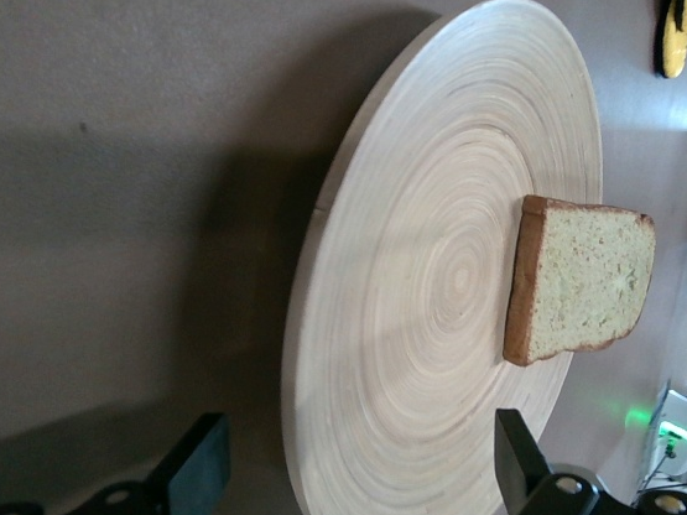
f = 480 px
Quick one: lateral offset from the jaws to the bread at 583,254 (centimetres)? Roughly is fine. Answer: 15 cm right.
Vertical misalignment, gripper frame, to the bread at 583,254: how much and which way (centimetres)? Roughly is fine. Answer: 4 cm up.
What forward distance along the approach axis separates the fingertips from the bread at 583,254 (centimetres)? Roughly is fine. Answer: 19 cm.
